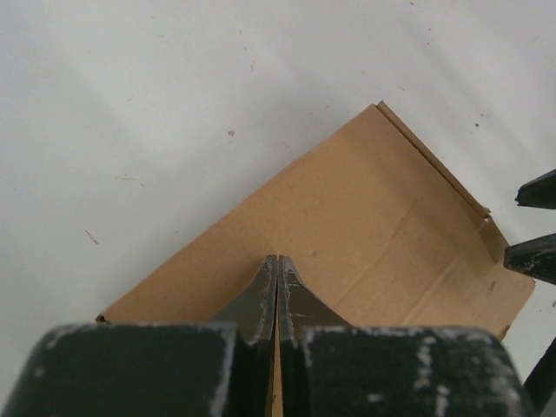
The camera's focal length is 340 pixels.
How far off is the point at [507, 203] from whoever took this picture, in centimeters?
26.0
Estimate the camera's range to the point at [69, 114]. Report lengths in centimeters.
20.4
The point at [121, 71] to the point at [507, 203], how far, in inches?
11.6
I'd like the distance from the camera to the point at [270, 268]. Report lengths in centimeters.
12.8
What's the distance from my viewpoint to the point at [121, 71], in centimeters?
22.0
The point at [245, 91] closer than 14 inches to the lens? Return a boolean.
True
